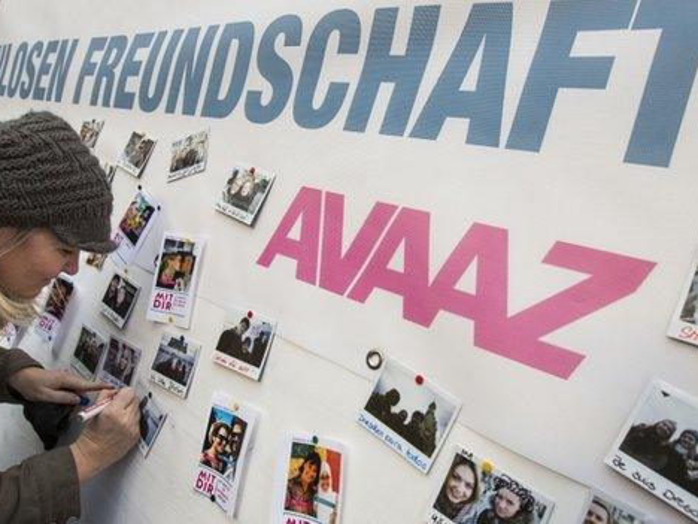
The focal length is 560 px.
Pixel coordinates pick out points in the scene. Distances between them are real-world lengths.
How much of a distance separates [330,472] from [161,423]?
1.24 ft

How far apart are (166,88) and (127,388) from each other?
25.6 inches

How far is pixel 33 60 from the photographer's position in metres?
1.78

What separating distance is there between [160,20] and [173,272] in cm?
64

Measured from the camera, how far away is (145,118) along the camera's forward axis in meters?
1.27

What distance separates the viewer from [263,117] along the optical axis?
100 centimetres

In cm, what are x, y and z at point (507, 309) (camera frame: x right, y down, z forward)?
(19, 6, 67)

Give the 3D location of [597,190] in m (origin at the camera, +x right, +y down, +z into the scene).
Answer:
(0.28, -0.08, 0.64)

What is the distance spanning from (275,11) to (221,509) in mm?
866

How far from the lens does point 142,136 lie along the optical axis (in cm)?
126

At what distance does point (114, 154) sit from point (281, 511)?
0.93 metres

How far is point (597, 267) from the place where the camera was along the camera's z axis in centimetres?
62

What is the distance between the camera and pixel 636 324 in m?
0.60

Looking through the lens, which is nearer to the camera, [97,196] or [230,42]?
[97,196]

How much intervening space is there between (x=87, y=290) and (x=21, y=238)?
0.49 metres

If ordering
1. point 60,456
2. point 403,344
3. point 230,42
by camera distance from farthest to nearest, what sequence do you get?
point 230,42 > point 60,456 > point 403,344

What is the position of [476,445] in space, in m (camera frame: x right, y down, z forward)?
(0.15, 0.22, 0.68)

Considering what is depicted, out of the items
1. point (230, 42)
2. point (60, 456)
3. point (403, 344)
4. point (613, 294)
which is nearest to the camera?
point (613, 294)

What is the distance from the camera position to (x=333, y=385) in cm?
80

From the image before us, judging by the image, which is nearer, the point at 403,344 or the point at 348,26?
the point at 403,344

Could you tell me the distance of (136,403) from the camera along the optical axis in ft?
3.34

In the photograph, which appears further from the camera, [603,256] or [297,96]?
[297,96]

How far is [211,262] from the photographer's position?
1015 mm
